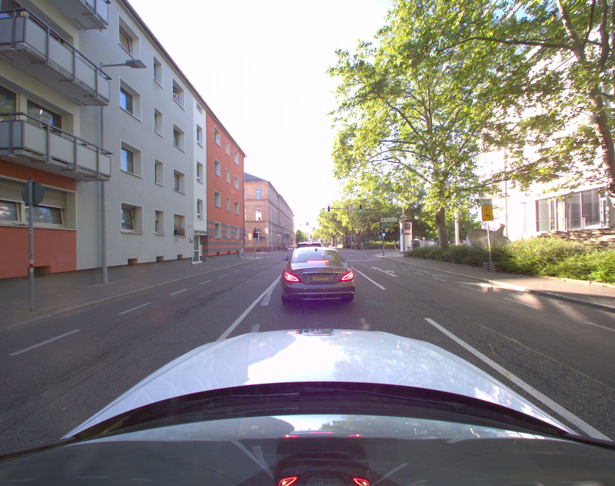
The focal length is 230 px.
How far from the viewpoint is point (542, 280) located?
8233 mm

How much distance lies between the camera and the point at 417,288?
7626 mm

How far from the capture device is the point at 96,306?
6300mm

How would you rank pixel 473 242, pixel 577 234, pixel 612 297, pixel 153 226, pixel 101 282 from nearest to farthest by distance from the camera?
pixel 612 297 → pixel 101 282 → pixel 153 226 → pixel 473 242 → pixel 577 234

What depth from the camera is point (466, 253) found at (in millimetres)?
13515

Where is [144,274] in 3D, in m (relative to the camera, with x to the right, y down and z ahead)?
(-8.54, 1.66, 11.77)

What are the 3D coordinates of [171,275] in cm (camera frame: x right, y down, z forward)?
(-715, 170, 1172)

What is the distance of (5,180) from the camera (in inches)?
258

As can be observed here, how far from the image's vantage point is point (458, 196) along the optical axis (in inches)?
720

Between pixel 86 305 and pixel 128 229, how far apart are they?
243 inches

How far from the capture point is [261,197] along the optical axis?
1764 inches

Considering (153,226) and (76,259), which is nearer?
(76,259)

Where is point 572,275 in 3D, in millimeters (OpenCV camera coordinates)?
(8892, 1154, 7854)

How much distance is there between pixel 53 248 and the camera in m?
7.51

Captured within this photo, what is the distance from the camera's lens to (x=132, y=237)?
1071 cm

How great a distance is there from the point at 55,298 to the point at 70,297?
34cm

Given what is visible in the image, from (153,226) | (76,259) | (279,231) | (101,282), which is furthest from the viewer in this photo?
(279,231)

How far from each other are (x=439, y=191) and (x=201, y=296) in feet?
55.5

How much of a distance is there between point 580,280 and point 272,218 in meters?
46.3

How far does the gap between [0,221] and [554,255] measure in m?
18.5

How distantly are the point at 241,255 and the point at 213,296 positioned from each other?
19.5m

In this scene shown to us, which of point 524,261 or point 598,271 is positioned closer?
point 598,271

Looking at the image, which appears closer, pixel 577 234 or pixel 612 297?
pixel 612 297
